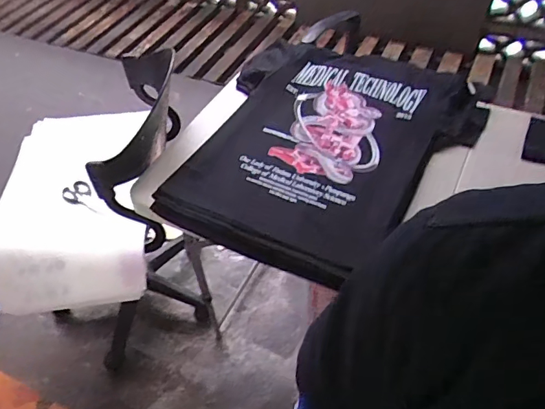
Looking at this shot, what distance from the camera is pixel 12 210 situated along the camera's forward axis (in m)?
1.662

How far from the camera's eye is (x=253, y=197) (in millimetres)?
960

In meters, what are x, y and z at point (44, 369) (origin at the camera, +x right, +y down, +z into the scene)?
(-0.773, 0.558, 1.603)

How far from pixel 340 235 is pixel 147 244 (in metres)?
0.542

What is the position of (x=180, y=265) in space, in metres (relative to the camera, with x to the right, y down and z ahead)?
(-0.352, 0.235, 1.816)

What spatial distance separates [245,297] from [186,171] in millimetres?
834

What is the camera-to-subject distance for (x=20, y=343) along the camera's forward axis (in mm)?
1718

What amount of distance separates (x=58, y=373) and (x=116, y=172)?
93.3 cm

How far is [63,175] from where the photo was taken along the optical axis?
160.9 centimetres

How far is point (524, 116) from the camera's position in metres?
1.079

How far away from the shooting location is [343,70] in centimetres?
120.7

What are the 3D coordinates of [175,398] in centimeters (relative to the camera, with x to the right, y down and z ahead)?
(-30.5, 60.6, 147.9)

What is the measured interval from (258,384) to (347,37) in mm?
1994

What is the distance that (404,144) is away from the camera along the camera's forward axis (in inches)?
40.65

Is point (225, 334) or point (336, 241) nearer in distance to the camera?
point (336, 241)

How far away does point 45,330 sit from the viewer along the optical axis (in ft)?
5.692

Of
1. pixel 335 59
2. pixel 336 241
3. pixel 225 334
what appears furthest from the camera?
pixel 225 334

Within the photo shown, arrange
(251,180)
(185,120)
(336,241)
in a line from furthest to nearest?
(185,120) > (251,180) > (336,241)

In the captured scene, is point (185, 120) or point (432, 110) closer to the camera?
point (432, 110)

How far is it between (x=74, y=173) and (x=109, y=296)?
0.630m

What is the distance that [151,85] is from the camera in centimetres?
133.4

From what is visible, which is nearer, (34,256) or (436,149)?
(436,149)

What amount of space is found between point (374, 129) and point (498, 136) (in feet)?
0.907
